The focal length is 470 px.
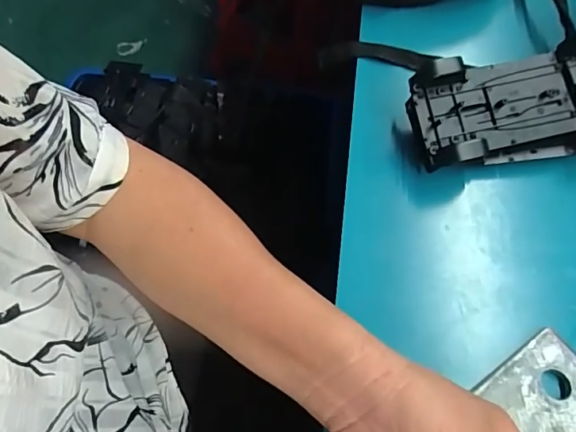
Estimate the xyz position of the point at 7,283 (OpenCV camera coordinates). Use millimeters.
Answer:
(-139, 33, 222)

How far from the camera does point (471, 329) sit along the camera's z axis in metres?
0.329

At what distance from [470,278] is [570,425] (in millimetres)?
105

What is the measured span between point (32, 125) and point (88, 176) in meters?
0.042

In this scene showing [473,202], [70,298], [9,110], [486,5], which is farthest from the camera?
[486,5]

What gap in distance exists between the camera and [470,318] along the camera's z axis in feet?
1.094

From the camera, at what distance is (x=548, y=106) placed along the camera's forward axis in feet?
1.302

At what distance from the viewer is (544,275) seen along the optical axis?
0.361m

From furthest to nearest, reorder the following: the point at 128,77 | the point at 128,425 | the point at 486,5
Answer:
1. the point at 128,77
2. the point at 486,5
3. the point at 128,425

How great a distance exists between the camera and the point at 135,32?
163.0cm

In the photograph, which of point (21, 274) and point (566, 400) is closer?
point (21, 274)

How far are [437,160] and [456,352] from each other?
14.7 centimetres

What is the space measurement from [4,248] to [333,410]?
185mm

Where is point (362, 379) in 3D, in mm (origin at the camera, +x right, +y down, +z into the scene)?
(37, 83, 239)

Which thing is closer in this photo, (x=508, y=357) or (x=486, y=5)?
(x=508, y=357)

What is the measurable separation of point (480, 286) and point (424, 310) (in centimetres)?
4.7

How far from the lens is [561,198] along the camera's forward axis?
0.393 metres

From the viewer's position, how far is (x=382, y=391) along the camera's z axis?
23.4 centimetres

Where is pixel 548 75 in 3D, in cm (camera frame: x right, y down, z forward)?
(21.4, -11.6, 40.0)

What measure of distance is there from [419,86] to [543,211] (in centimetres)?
14.1

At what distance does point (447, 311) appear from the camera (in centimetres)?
33.6

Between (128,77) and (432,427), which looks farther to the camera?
(128,77)

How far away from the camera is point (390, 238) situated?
366 millimetres
